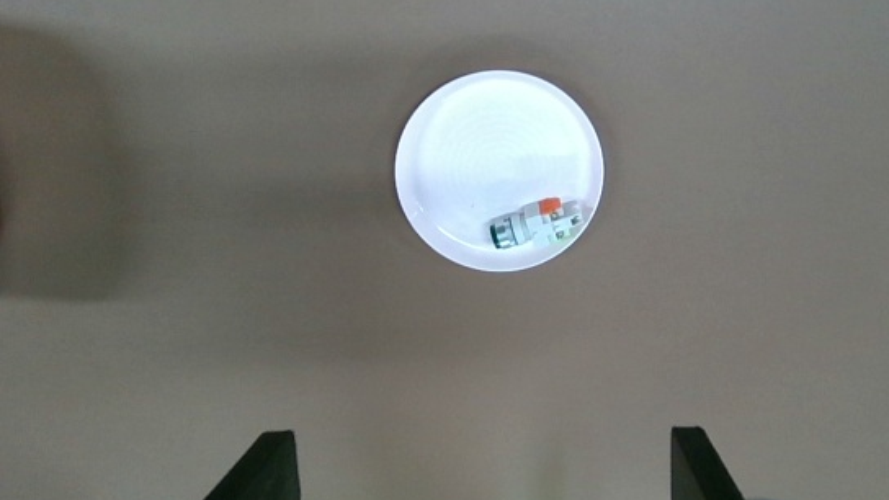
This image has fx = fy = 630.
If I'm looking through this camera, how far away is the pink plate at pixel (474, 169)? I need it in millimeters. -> 574 millimeters
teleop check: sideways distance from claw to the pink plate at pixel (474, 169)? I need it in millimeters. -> 32 millimeters left
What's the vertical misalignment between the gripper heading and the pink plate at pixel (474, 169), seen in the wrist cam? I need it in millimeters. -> 49 millimeters up
